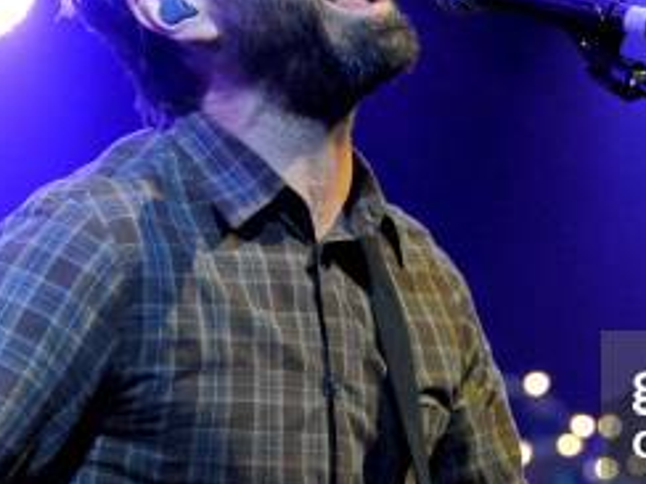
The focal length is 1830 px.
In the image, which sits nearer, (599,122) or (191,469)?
(191,469)

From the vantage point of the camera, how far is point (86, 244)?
2.57m

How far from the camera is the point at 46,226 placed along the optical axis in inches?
101

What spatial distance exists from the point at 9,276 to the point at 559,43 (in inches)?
122

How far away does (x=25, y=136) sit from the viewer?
4.88 m

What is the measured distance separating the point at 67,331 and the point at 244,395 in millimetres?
284

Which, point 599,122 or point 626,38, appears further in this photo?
point 599,122

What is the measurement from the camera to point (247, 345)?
266 cm

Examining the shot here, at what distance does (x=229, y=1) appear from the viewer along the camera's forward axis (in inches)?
116

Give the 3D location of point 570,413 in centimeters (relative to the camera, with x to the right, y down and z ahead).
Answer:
(69, 48, 510)

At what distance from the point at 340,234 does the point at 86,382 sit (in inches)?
21.8

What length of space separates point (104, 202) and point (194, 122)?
1.05ft

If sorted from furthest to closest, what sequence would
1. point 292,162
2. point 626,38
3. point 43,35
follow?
point 43,35 > point 292,162 > point 626,38

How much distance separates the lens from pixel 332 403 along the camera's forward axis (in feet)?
8.94

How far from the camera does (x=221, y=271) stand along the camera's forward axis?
8.87 feet

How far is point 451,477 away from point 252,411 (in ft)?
1.66

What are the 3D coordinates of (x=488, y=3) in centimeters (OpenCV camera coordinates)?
(24, -34, 259)

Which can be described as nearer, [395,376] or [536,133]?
[395,376]

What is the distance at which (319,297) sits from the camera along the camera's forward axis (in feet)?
9.17

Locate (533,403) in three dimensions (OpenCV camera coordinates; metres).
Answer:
(0.59, 0.45, 5.11)

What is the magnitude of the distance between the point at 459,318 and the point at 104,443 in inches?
28.6

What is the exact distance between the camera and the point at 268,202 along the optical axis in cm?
279

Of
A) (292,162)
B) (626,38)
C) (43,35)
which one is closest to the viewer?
(626,38)
